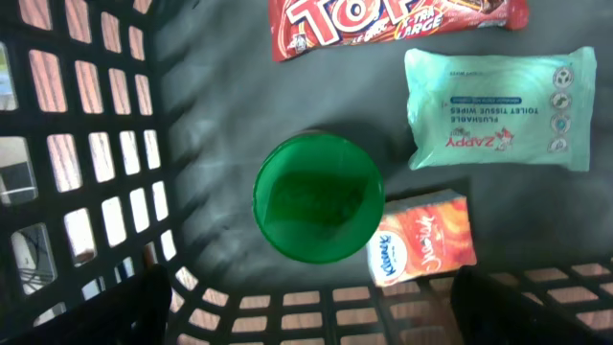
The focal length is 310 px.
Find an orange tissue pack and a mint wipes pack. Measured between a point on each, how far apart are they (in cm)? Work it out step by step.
Orange tissue pack: at (420, 239), depth ≈ 21.8 cm
Mint wipes pack: at (498, 109), depth ≈ 21.0 cm
Difference across the image ≈ 10.3 cm
Depth difference = 21.8 − 21.0 = 0.8 cm
Straight-line distance = √(difference across the image² + depth difference²) = √(10.3² + 0.8²) = 10.3 cm
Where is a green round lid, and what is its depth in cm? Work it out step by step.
Position in the image: (318, 195)
Edges: (253, 198), (384, 198)
Apparent size = 384 − 253 = 131 px
Physical size ≈ 6.6 cm
Distance from the camera = focal length × physical size ÷ apparent size = 310 × 6.6 ÷ 131 = 15.6 cm
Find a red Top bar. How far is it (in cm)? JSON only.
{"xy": [393, 23], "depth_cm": 21.1}
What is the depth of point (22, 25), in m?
0.124
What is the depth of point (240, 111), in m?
0.232
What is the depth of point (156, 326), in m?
0.088
